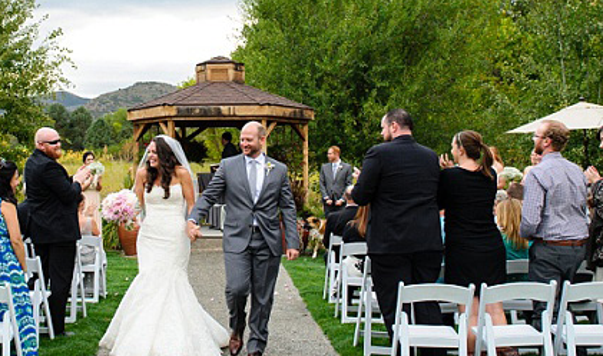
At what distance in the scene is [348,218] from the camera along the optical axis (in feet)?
31.7

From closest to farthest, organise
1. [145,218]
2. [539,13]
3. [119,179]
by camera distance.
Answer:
[145,218] < [539,13] < [119,179]

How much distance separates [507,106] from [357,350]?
10775 mm

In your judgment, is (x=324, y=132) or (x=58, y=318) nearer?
(x=58, y=318)

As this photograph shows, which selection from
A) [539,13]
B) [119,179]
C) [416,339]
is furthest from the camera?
[119,179]

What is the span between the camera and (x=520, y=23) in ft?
54.8

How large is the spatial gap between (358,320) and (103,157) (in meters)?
16.4

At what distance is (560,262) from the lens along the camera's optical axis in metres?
6.40

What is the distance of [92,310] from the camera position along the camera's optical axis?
29.2 feet

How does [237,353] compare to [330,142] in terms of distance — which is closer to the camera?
[237,353]

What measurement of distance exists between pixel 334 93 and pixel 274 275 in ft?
46.5

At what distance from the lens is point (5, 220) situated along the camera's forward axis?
6017 millimetres

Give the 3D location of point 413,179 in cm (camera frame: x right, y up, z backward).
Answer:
(78, 0, -594)

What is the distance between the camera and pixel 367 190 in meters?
6.00

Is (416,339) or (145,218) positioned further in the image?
(145,218)

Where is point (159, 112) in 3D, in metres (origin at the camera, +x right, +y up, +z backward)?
(-2.74, 1.27, -15.32)

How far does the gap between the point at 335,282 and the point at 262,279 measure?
10.7 ft

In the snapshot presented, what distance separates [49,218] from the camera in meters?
6.88

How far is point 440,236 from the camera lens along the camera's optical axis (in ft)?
19.9

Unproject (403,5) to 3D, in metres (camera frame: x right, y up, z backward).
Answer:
(2.52, 4.36, -20.56)

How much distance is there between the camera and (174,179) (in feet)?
21.2

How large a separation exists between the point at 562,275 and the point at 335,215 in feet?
12.9

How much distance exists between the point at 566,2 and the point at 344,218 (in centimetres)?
835
